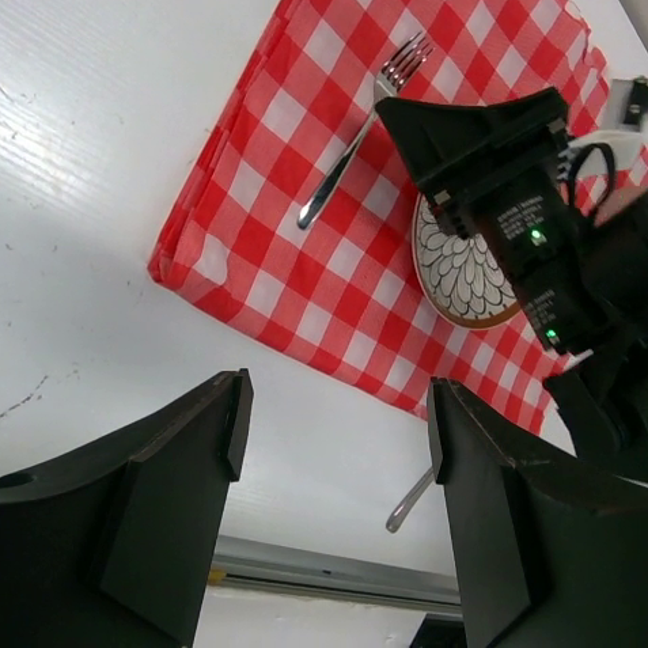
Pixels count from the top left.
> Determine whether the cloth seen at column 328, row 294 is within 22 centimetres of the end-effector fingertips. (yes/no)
no
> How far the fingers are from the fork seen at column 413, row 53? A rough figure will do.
~41 centimetres
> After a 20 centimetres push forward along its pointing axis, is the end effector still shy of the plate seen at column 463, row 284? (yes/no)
yes
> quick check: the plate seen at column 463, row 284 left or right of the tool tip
right
